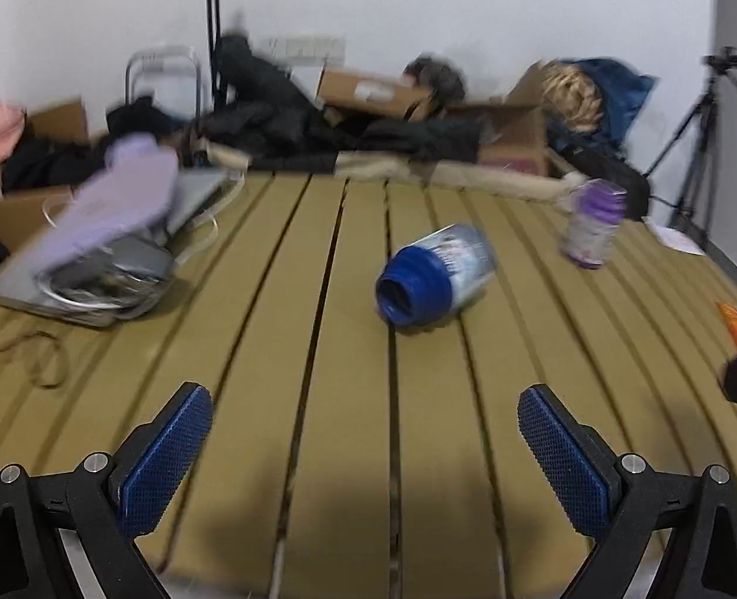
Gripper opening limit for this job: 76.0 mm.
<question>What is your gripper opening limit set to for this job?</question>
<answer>76.0 mm</answer>
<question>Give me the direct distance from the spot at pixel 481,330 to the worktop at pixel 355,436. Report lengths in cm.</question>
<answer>The actual distance between the spot at pixel 481,330 and the worktop at pixel 355,436 is close to 14.3 cm.</answer>
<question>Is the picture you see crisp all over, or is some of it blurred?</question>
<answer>Some of it is blurred, including the items at the back and sides.</answer>
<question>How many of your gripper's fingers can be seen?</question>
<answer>Two fingers.</answer>
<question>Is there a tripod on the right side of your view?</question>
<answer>Yes, a black one.</answer>
